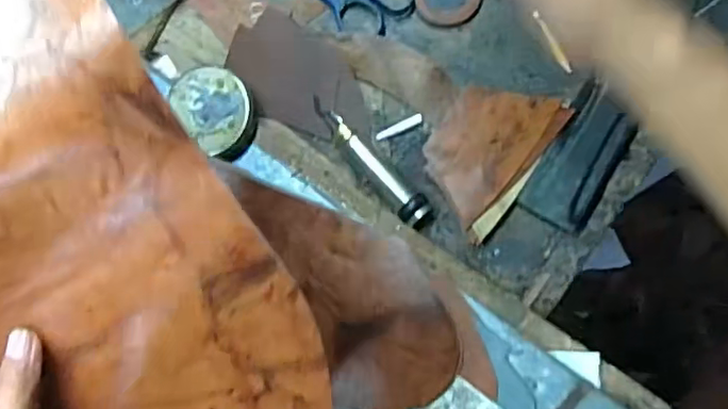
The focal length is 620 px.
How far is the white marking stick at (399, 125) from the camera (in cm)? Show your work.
Edges: (375, 140), (422, 116)
Real size ~ 4.5 cm
Size in pixels = sqrt((422 - 375)**2 + (140 - 116)**2) = 53 px
Depth = focal length * real size / size in pixels = 620 * 4.5 / 53 = 52.6 cm
